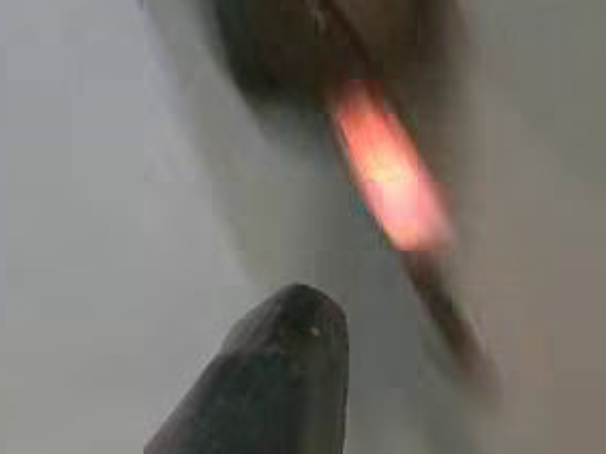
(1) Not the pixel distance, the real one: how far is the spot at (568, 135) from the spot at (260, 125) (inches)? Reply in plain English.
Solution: Straight line: 2.1 in.
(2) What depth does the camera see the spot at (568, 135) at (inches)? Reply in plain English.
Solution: That's 4.4 in.
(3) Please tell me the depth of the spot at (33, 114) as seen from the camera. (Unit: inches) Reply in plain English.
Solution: Depth: 7.7 in.
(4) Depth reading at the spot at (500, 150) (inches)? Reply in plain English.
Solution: Its depth is about 4.7 in.
